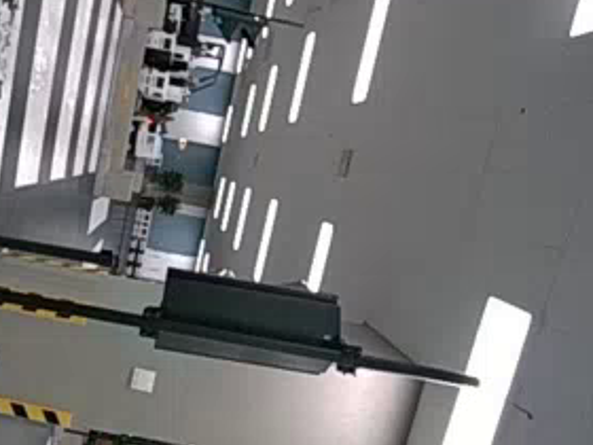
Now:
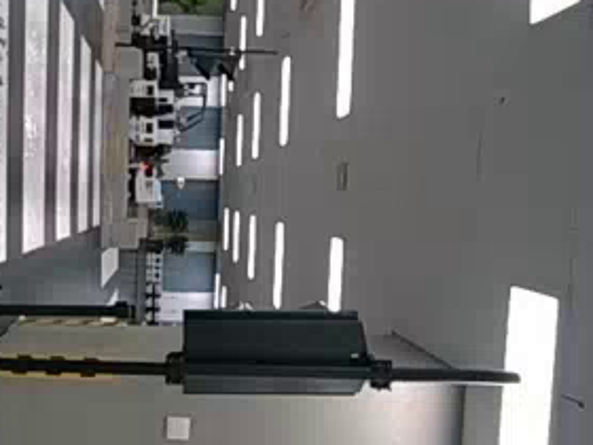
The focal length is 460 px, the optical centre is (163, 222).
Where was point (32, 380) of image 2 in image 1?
[8, 312]
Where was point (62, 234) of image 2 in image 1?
[56, 175]
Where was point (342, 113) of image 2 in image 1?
[357, 99]
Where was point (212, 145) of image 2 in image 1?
[220, 110]
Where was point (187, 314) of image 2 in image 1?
[170, 272]
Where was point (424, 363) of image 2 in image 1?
[390, 355]
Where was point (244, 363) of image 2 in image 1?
[219, 328]
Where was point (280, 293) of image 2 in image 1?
[262, 267]
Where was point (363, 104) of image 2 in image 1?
[381, 93]
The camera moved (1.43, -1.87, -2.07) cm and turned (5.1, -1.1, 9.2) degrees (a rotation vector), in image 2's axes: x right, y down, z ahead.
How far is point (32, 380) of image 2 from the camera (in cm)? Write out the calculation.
In image 1: (8, 312)
Lens distortion: small
Corrected for the turn = (8, 312) rotated by (-5.1, 1.1, -9.2) degrees = (34, 378)
Parallax in x = 34 - 32 = 2 px, too small to triangulate
Depth: about 251.5 cm
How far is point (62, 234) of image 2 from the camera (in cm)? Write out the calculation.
In image 1: (56, 175)
Lens distortion: small
Corrected for the turn = (56, 175) rotated by (-5.1, 1.1, -9.2) degrees = (63, 233)
Parallax in x = 63 - 62 = 1 px, too small to triangulate
Depth: about 458.3 cm
